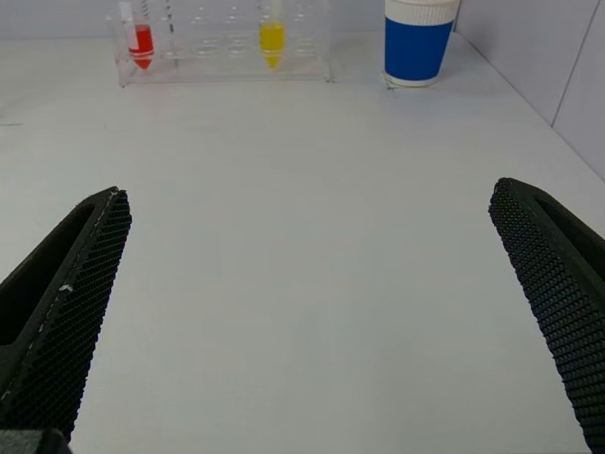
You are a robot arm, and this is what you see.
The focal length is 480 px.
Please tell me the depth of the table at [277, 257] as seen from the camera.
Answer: Estimated at 31.8 centimeters.
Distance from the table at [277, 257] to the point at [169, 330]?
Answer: Best guess: 8.5 centimeters.
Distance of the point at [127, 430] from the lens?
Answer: Depth: 22.3 centimeters.
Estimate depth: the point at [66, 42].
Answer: Roughly 64.3 centimeters.
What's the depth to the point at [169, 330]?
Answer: I'd estimate 26.9 centimeters.
